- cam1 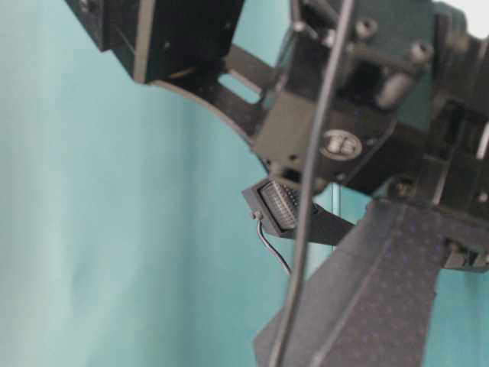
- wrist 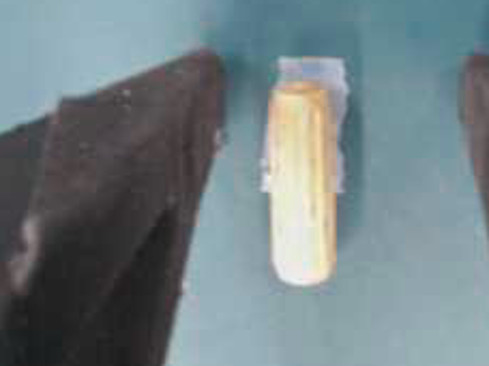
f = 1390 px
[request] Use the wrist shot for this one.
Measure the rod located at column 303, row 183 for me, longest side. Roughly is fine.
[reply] about 1 inch
